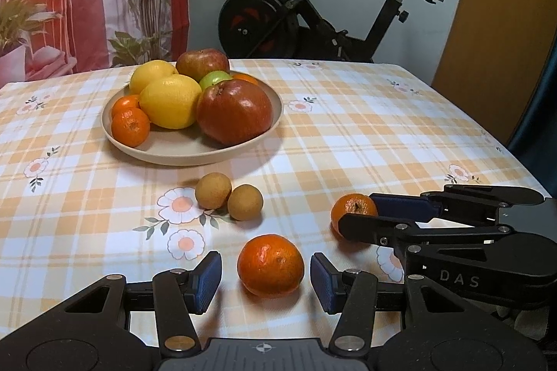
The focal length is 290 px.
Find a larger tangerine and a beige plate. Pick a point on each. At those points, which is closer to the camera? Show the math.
Larger tangerine: at (270, 264), depth: about 15.8 cm
Beige plate: at (178, 157), depth: about 22.4 cm
Comparison: 15.8 < 22.4
Answer: larger tangerine
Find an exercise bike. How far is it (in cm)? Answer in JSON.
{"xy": [309, 21], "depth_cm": 112.2}
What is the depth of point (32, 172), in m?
0.23
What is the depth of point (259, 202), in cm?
21.2
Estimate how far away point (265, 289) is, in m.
0.16
